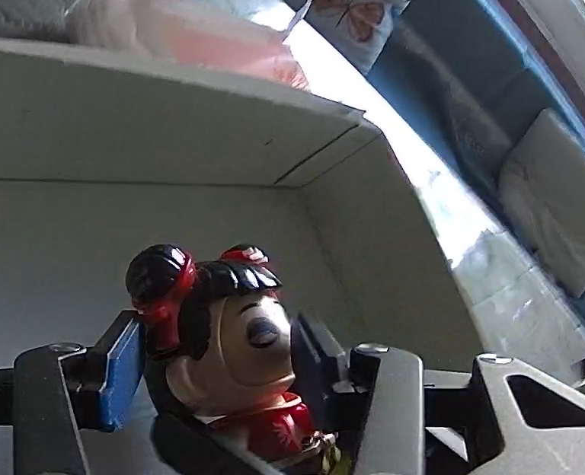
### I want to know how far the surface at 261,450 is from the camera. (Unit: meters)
I'd say 0.15 m.

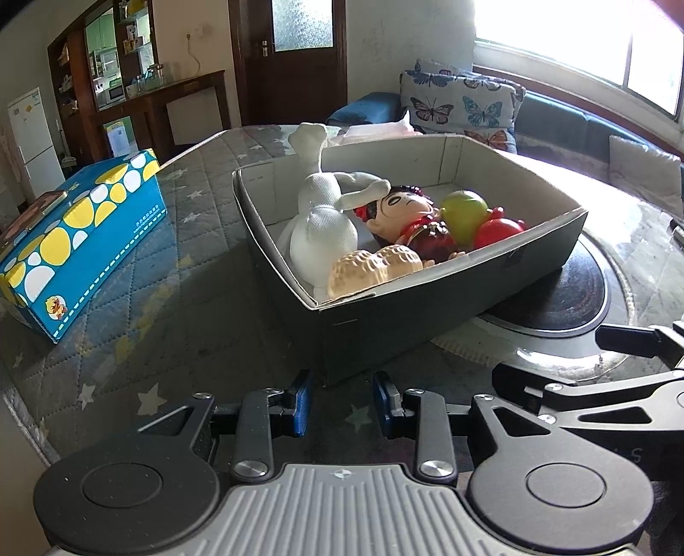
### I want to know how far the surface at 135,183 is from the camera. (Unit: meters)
I'd say 0.27 m.

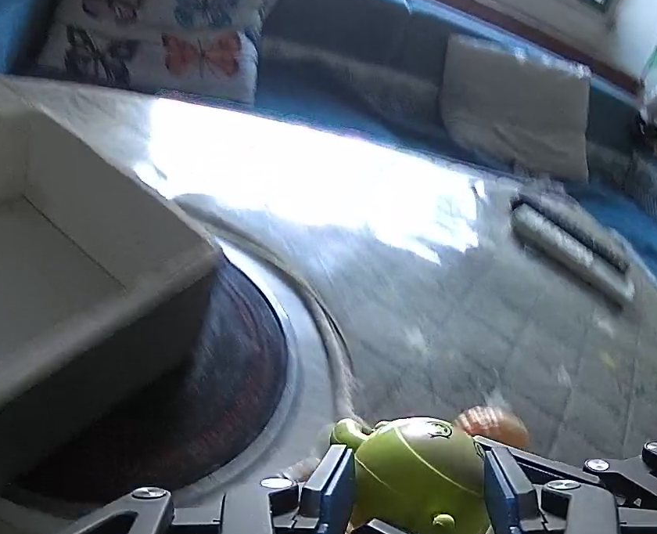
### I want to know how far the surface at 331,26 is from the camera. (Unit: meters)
I'd say 1.72 m.

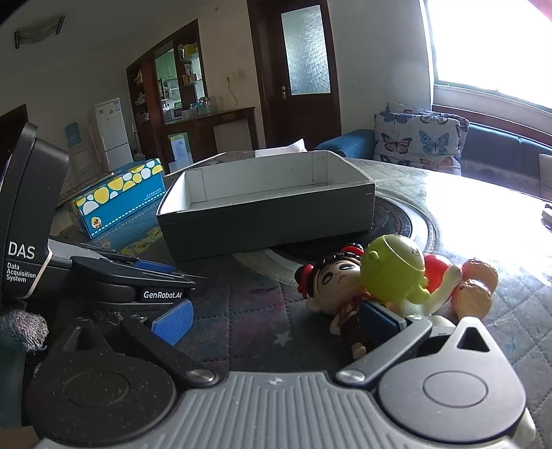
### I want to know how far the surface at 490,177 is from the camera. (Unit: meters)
I'd say 1.18 m.

